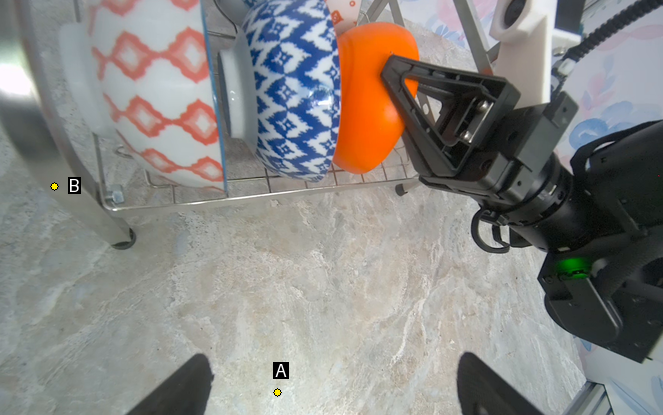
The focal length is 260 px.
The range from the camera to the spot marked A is 215 millimeters.
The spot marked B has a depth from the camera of 100 millimeters.
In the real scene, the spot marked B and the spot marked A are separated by 203 millimeters, point to point.
